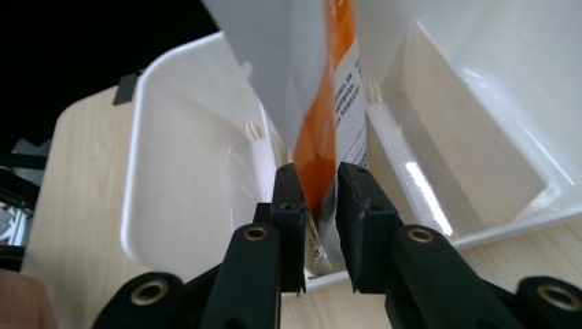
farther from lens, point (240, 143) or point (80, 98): point (80, 98)
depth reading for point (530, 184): 0.127m
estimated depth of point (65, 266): 0.233m
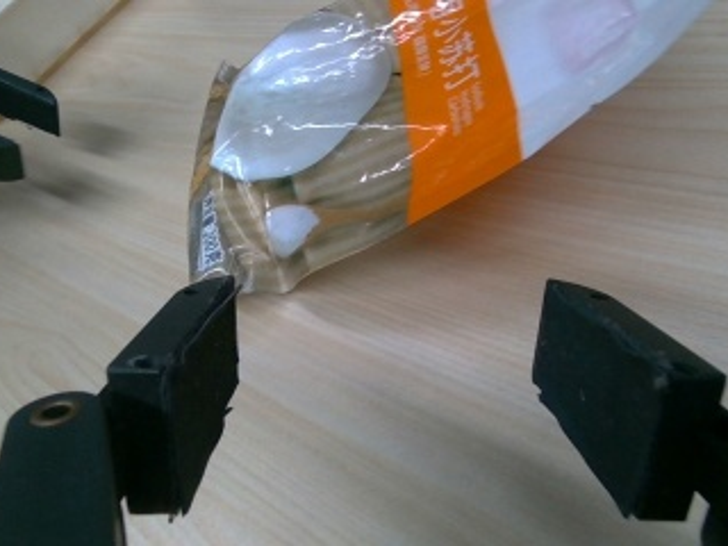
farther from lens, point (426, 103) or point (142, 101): point (142, 101)
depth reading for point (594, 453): 0.082m
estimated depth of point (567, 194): 0.172m
